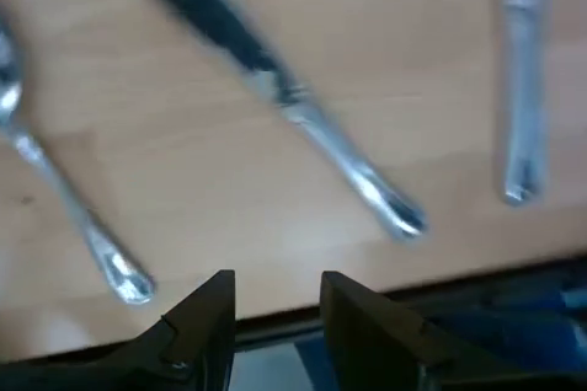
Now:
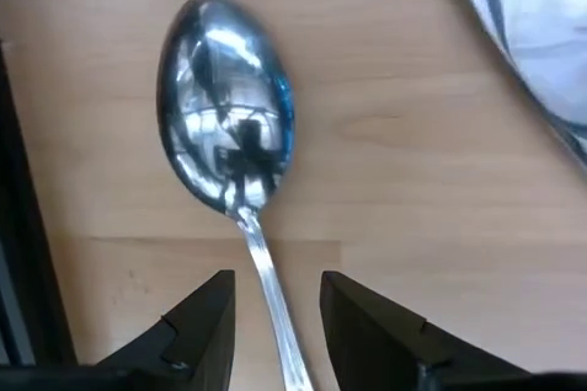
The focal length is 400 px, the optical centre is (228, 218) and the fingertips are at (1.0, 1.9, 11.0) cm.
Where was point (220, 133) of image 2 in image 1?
out of view
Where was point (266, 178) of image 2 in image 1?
[10, 92]
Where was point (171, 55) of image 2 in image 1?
out of view
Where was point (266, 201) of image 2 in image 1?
[14, 109]
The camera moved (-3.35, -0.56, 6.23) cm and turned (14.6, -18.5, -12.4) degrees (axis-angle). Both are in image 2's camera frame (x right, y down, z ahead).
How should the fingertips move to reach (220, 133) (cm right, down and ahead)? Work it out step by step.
Same point in image 1: out of view, so can't triangulate
Depth ≈ 11.6 cm
Right of the camera = (x - centre x) · depth / focal length = (220 - 228) · 11.6 / 400 = -0.2 cm
Down from the camera = (y - centre y) · depth / focal length = (133 - 218) · 11.6 / 400 = -2.5 cm
Offset = (right, down, depth) - fingertips = (-0.2, -2.5, 11.6) - (1.0, 1.9, 11.0) = (-1.2, -4.4, 0.6) cm
If I closed now, would that point be between the fingertips? no
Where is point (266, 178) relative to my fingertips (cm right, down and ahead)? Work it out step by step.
Same point in image 1: (10, 92)
Lens distortion: small
Without the rotation = (10, 92) rotated by (-14.6, 18.5, 12.4) degrees = (179, 181)
Shift in x = 179 - 266 = -87 px
Pixels from centre = 179 - 228 = -49 px
Depth = (focal length · move right - pixels from centre · move ahead) / shift = (400 · (-3.35) - (-49) · 6.23) / (-87) = (-1340 - (-305.27)) / (-87) = -1034.73 / (-87) = 11.9 cm
Right of the camera = (x - centre x) · depth / focal length = (266 - 228) · 11.9 / 400 = 1.1 cm
Down from the camera = (y - centre y) · depth / focal length = (178 - 218) · 11.9 / 400 = -1.2 cm
Offset = (right, down, depth) - fingertips = (1.1, -1.2, 11.9) - (1.0, 1.9, 11.0) = (0.1, -3.1, 0.9) cm
If I closed now, would that point be between the fingertips? no
